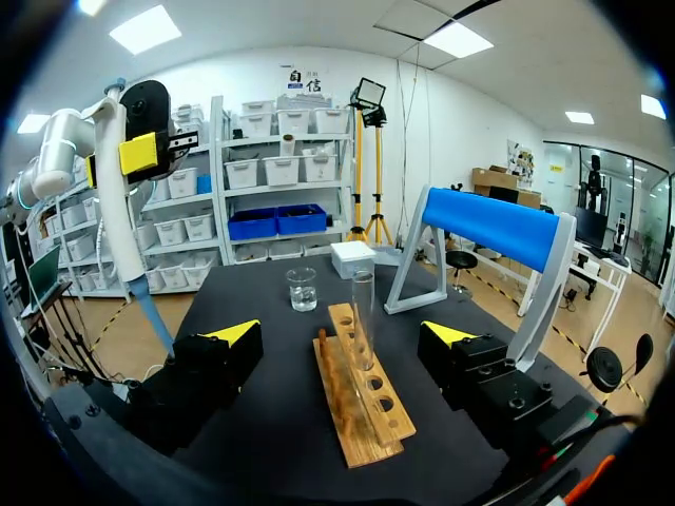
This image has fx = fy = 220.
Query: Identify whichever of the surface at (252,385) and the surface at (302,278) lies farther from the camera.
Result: The surface at (302,278) lies farther out.
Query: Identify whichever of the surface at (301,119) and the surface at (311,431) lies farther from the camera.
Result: The surface at (301,119) lies farther out.
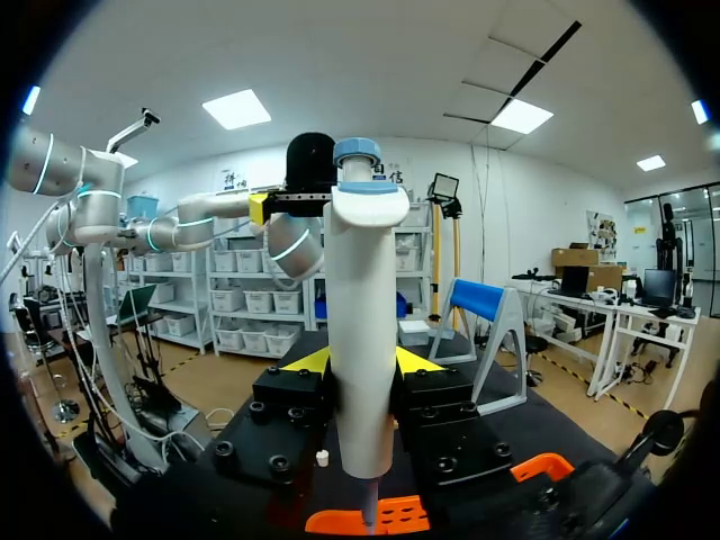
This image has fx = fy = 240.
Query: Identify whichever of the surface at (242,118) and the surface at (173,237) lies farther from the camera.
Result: The surface at (242,118) lies farther out.
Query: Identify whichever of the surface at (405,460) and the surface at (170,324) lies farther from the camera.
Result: The surface at (170,324) lies farther out.
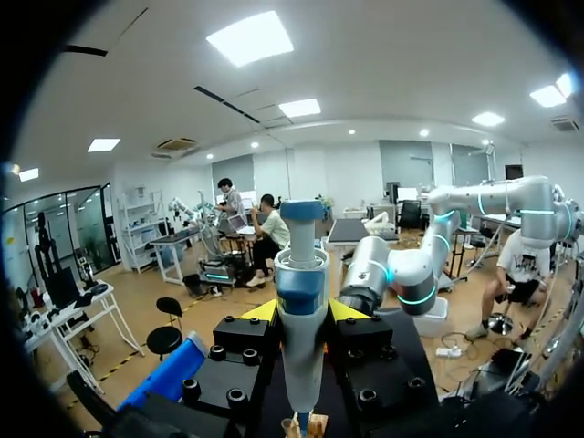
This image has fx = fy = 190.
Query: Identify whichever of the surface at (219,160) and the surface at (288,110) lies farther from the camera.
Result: The surface at (219,160) lies farther out.
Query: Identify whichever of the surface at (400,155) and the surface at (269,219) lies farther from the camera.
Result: The surface at (400,155) lies farther out.
